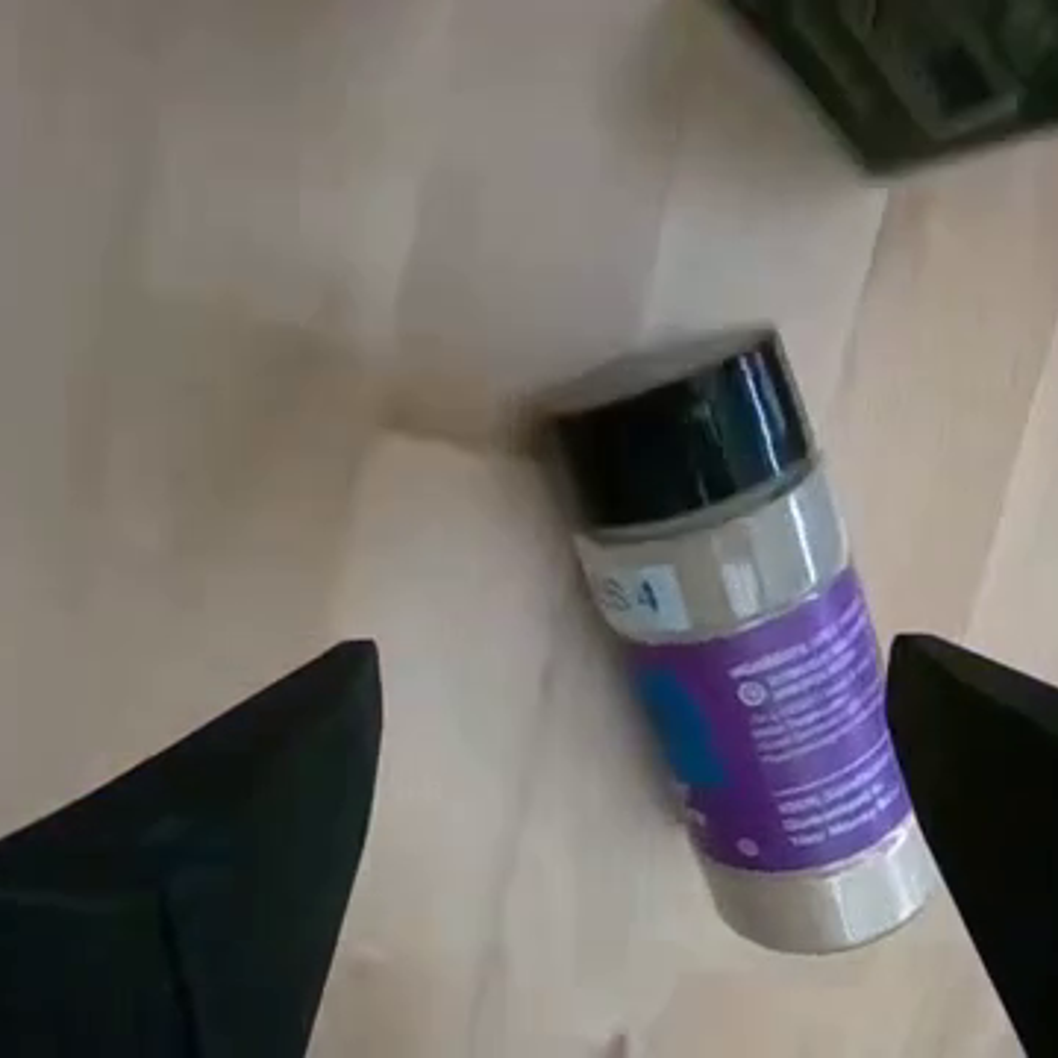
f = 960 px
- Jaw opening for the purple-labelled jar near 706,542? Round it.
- About 4 centimetres.
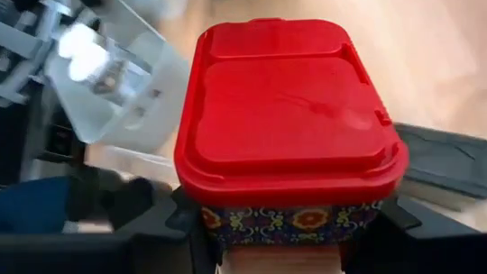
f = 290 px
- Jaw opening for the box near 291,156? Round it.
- About 5 centimetres.
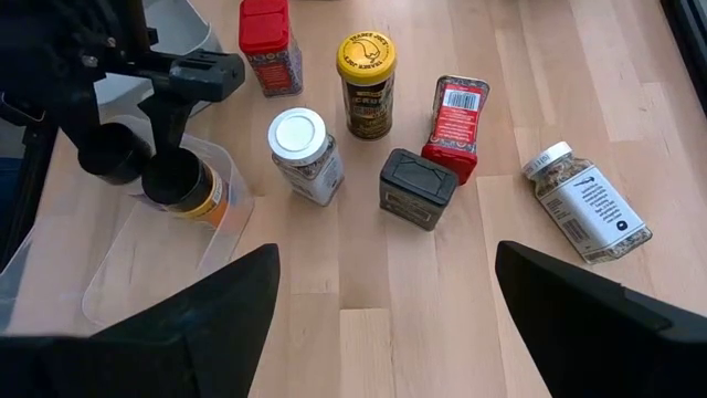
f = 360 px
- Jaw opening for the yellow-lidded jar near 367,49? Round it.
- About 4 centimetres.
